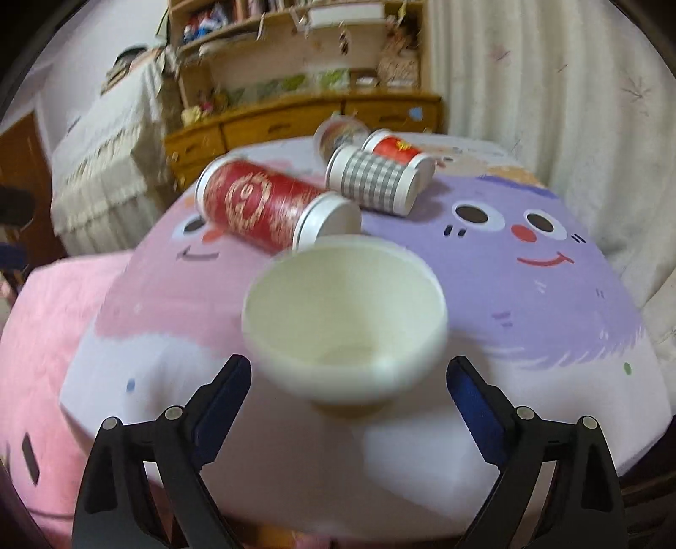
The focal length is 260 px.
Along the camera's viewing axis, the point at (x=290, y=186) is 0.198 meters out.
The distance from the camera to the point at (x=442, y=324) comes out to 0.087 meters.
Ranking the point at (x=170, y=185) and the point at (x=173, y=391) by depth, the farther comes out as the point at (x=170, y=185).
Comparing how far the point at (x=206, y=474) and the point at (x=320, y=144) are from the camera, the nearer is the point at (x=206, y=474).
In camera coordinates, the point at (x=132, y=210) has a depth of 1.043 meters.
